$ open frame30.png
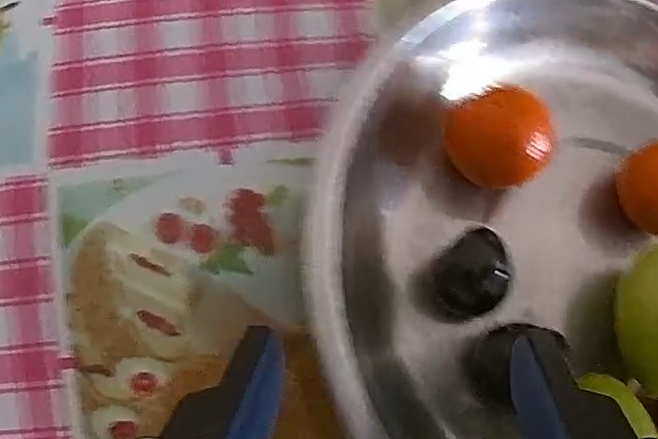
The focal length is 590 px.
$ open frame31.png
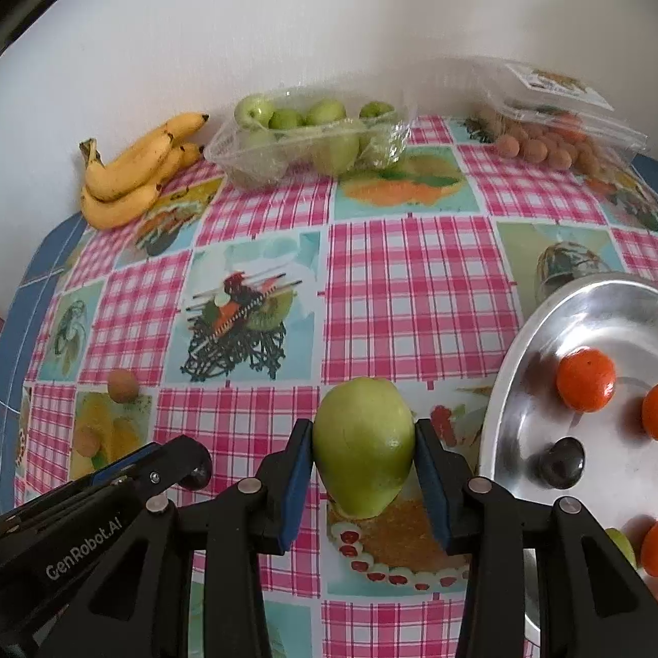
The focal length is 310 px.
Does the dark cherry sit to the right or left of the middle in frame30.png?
right
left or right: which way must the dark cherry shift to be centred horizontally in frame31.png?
left
